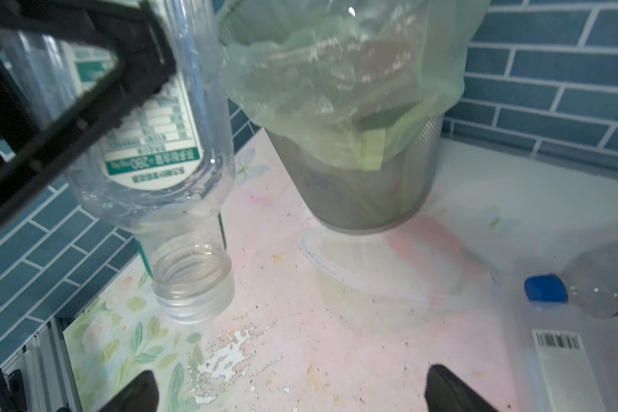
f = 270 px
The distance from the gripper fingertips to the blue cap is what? Around 12.5 in, I'd say.
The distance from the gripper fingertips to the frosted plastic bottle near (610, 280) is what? Around 13.4 in, I'd say.
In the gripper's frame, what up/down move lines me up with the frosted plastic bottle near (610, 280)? The gripper should go 2.7 in down.
